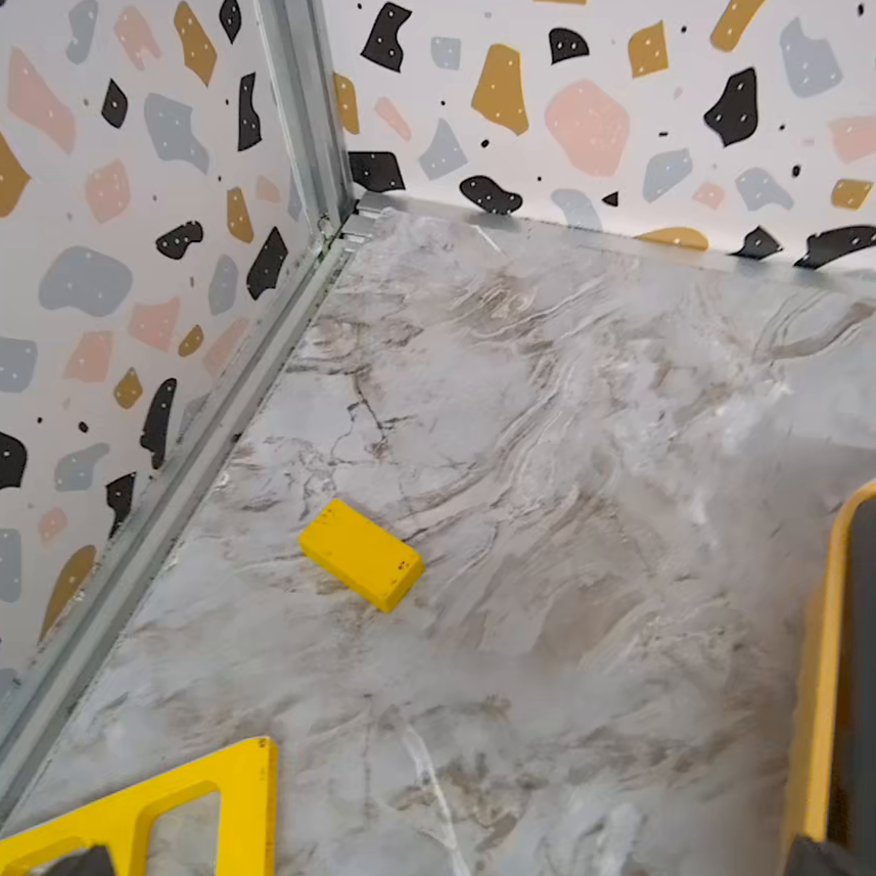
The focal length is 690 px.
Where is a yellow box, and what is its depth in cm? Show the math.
Pixel: (376, 564)
Endpoints: (314, 519), (408, 588)
Size in the image = sqrt((408 - 314)^2 + (588 - 519)^2) = 117 px
Physical size ≈ 6.3 cm
Depth = focal length * physical size / size in the image = 690 * 6.3 / 117 = 37.2 cm
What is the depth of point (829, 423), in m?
0.40
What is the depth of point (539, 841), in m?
0.29
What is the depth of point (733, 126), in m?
0.44
